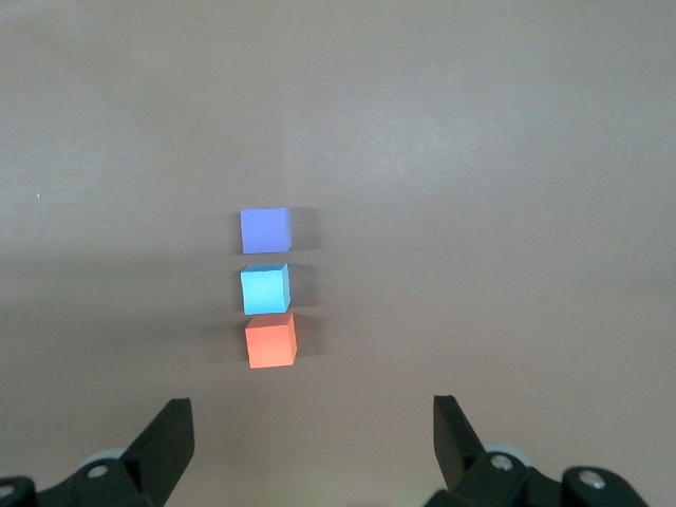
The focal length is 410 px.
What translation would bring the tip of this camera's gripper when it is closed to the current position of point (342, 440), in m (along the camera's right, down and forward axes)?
(0.014, 0.249, 0.513)

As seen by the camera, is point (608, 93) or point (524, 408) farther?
point (524, 408)

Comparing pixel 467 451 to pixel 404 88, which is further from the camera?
pixel 404 88

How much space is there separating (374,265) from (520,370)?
0.294 meters

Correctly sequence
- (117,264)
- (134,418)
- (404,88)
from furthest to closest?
(134,418)
(117,264)
(404,88)

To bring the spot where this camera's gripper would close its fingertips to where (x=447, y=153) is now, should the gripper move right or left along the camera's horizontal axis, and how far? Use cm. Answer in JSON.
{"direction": "right", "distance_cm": 16.8}

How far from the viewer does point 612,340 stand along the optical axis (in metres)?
0.648

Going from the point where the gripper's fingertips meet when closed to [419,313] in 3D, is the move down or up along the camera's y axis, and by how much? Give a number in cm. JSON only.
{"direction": "down", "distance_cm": 3.1}

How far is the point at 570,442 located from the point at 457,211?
0.437 metres

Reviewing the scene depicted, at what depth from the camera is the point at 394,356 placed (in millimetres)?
652

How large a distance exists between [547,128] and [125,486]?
2.155ft

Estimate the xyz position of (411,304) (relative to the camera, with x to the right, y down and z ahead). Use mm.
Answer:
(110, 77, 638)

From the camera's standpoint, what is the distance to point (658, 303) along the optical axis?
638mm

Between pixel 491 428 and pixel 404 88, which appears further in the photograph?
pixel 491 428

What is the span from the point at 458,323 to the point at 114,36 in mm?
659

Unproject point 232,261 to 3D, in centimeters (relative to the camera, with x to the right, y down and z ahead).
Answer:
(-16.5, 1.0, 62.6)

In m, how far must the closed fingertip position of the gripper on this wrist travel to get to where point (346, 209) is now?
0.468

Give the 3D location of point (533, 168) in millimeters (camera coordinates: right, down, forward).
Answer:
(287, -129, 604)

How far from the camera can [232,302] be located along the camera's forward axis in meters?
0.637

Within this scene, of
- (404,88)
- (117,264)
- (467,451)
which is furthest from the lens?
(117,264)

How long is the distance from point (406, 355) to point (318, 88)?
16.82 inches

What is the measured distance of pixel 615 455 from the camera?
68.2cm

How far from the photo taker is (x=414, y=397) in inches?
26.13

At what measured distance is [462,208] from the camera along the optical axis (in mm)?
614

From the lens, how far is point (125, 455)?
0.386 feet

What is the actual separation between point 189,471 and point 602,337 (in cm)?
71.4

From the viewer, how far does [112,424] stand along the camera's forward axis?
66.9cm
